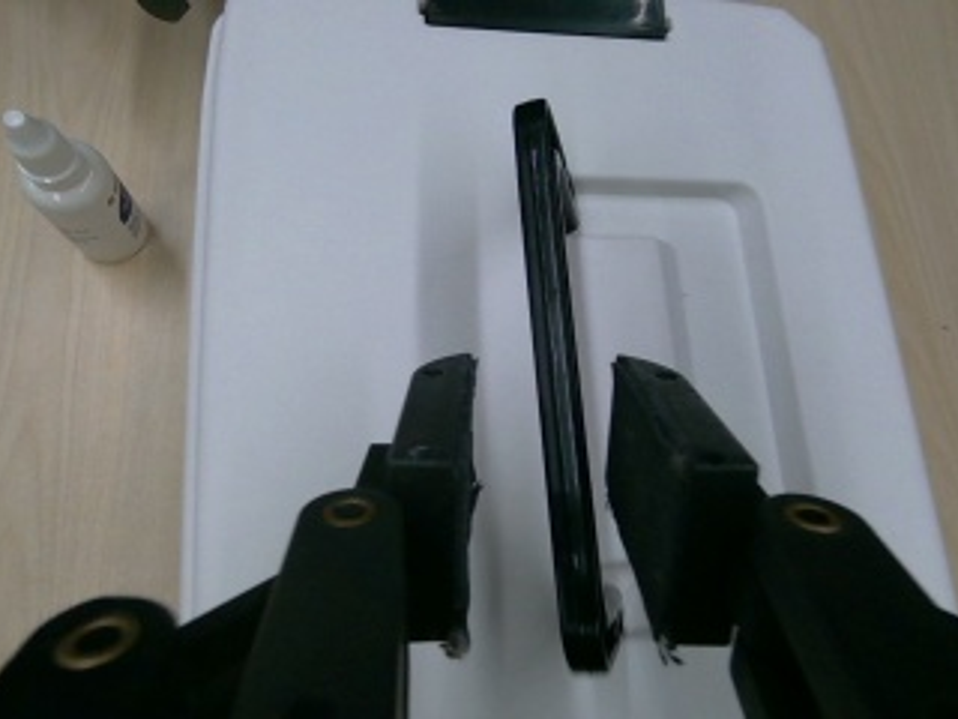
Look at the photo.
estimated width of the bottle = 3 cm
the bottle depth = 24 cm
